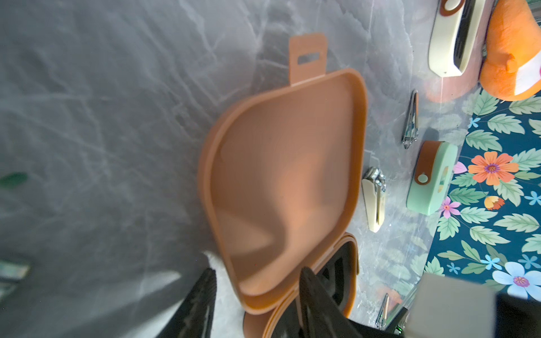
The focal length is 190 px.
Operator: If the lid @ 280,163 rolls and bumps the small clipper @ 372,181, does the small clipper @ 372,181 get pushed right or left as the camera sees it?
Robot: right
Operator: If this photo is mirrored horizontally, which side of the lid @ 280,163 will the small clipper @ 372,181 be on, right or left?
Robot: left
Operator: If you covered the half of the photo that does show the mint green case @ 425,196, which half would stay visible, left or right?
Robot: left
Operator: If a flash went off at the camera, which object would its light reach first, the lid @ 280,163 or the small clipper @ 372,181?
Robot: the lid
